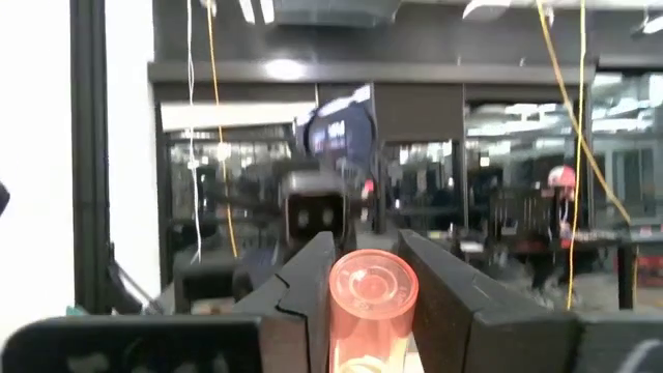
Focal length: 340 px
the spot at x=606, y=139 depth (from camera): 3.58 m
the spot at x=351, y=44 depth from viewpoint: 3.39 m
the spot at x=468, y=59 camera range: 3.50 m
3D dist the spot at x=606, y=64 to the spot at x=412, y=126: 2.21 m
the spot at x=606, y=139 → the spot at x=195, y=120 length: 4.33 m
camera range to the spot at x=122, y=103: 3.02 m
the spot at x=606, y=64 distance from viewpoint: 3.58 m
the spot at x=412, y=126 distance to camera: 3.52 m
